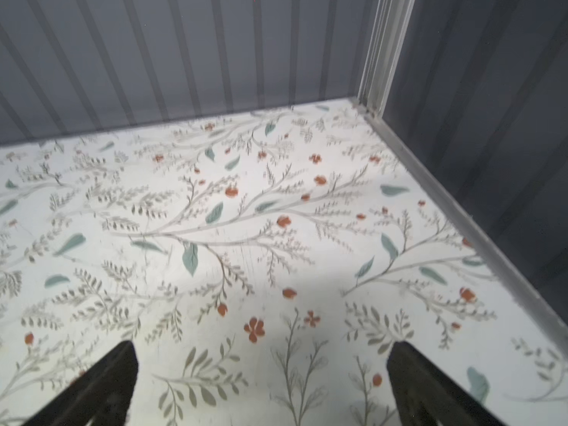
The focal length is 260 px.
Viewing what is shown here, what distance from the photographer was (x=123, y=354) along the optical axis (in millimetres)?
79

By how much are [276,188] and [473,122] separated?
0.235m

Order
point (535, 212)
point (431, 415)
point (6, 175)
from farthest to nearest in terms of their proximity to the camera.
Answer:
point (6, 175), point (535, 212), point (431, 415)

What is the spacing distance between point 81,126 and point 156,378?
1.383 feet

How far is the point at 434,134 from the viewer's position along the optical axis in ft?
1.194

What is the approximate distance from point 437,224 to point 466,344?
11.0 cm

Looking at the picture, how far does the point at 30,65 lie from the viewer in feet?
1.109

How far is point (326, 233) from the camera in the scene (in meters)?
0.265

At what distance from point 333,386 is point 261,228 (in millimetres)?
142

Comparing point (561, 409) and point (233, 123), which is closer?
point (561, 409)

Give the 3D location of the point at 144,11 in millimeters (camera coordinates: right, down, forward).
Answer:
(-189, -253, 332)

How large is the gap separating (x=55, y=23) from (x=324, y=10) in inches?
14.60

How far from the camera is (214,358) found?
0.620 ft

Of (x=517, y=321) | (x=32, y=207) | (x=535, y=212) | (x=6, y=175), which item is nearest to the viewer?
(x=517, y=321)

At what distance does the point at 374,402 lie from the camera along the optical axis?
0.175 meters

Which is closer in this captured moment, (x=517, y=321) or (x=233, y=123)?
(x=517, y=321)

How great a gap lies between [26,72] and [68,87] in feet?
0.166

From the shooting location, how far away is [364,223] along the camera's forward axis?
0.897 feet

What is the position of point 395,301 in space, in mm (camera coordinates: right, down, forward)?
(91, 68, 220)

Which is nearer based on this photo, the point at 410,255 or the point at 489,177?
the point at 410,255

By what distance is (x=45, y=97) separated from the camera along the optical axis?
369mm

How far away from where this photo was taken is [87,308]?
21.0 centimetres

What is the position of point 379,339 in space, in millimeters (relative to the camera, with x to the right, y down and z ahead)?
(71, 89, 201)
